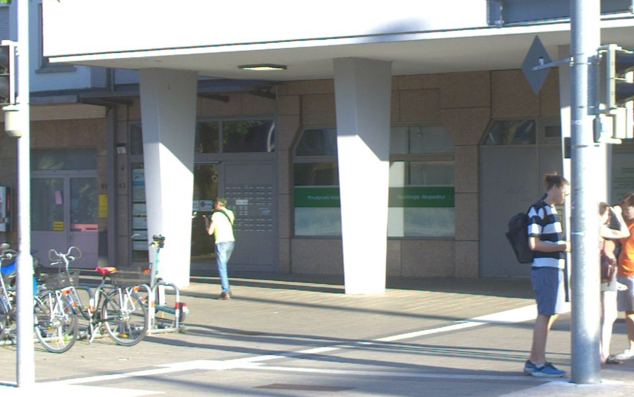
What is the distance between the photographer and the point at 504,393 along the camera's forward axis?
1498 cm

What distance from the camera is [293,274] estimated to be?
33.7 metres

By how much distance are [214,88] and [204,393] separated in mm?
19605

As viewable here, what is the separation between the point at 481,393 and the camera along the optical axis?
1500cm

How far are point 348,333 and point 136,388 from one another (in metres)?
7.15

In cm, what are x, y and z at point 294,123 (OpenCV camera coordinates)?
(-46, -151, 3433)

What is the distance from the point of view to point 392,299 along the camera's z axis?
27.2m

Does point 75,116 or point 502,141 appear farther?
point 75,116

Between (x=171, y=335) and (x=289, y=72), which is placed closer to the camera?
(x=171, y=335)

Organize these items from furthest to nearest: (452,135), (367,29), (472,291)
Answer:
1. (452,135)
2. (472,291)
3. (367,29)

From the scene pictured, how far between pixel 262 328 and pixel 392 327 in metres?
1.92

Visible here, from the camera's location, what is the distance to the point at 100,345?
2036 cm

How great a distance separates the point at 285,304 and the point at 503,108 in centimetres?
709

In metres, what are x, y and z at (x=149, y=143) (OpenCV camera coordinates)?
(-3.70, -1.21, 36.91)

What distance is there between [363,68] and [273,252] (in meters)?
7.70

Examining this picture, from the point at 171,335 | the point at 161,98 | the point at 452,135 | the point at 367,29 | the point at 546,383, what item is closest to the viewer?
the point at 546,383

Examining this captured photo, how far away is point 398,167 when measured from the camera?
2890 cm

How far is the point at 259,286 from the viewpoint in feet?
98.9

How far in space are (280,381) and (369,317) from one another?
27.4ft

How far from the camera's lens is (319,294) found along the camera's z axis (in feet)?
93.6

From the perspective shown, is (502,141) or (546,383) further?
(502,141)

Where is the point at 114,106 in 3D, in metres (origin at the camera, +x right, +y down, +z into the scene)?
(-4.48, -2.01, 36.93)

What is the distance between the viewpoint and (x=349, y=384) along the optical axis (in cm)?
1599
